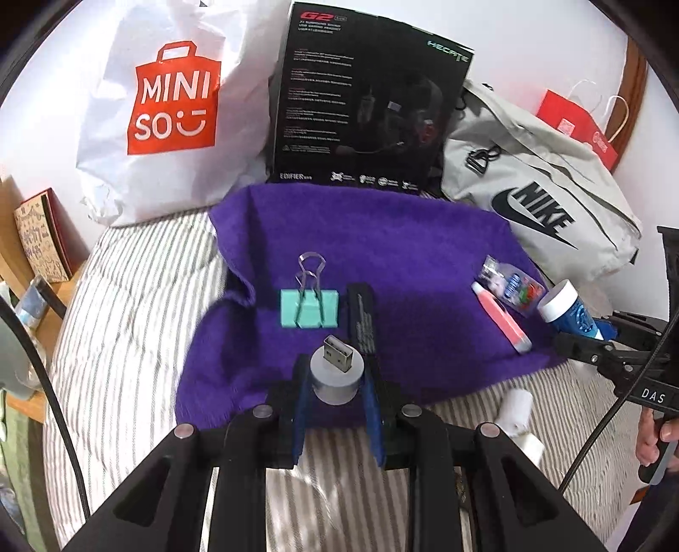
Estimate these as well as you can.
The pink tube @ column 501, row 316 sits 217 mm from the camera.
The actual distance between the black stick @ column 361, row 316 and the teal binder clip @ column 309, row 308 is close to 39 mm.
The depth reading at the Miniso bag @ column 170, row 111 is 140 mm.
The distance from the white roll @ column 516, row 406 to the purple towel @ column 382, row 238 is 206 mm.
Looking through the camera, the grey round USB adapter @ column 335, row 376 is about 105 mm away.
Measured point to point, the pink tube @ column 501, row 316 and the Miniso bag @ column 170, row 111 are 351 mm apart.
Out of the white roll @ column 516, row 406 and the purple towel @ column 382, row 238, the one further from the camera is the purple towel.
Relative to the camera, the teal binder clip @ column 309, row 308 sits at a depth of 187 mm.
